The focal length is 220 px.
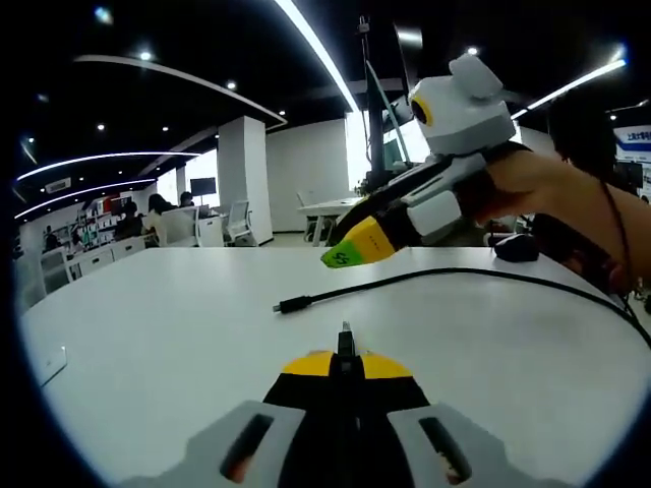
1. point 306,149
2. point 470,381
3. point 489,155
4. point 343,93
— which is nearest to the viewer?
point 470,381

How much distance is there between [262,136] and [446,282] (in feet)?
14.969

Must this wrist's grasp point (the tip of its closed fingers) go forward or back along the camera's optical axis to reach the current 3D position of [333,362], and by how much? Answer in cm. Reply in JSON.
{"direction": "back", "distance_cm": 3.3}

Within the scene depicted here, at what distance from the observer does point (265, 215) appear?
407.2 centimetres

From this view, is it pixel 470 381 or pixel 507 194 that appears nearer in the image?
pixel 470 381

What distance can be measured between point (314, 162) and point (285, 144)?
35.91 inches

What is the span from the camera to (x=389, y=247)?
5.87 inches

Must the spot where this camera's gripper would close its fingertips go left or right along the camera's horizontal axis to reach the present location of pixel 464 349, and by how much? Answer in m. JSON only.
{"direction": "right", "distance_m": 0.087}

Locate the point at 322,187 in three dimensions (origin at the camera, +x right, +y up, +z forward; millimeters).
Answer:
(-427, 1352, 4519)

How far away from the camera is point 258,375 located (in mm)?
113

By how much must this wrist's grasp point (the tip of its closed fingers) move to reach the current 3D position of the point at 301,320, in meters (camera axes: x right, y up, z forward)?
(-0.033, -0.011, 0.053)

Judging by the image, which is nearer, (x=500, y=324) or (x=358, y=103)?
(x=500, y=324)

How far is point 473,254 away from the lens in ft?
1.012

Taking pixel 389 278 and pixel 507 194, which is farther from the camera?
pixel 389 278

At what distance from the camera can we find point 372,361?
0.089 metres

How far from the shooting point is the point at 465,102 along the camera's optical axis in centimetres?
10.2

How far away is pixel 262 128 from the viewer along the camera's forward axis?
3.688 m

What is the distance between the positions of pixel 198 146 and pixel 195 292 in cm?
646.0

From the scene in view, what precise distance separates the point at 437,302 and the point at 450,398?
0.364ft

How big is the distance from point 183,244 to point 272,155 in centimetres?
373.0

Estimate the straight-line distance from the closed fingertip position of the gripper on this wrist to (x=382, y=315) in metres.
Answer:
0.065

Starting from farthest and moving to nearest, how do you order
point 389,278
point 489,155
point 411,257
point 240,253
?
point 240,253 → point 411,257 → point 389,278 → point 489,155

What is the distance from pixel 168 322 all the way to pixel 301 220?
4.779m

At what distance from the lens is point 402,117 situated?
1.066 meters

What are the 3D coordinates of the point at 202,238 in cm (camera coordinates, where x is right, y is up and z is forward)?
(-171.9, 14.0, 223.5)

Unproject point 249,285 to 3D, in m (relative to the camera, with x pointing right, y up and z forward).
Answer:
(-0.120, -0.046, 0.257)

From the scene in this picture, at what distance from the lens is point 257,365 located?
122mm
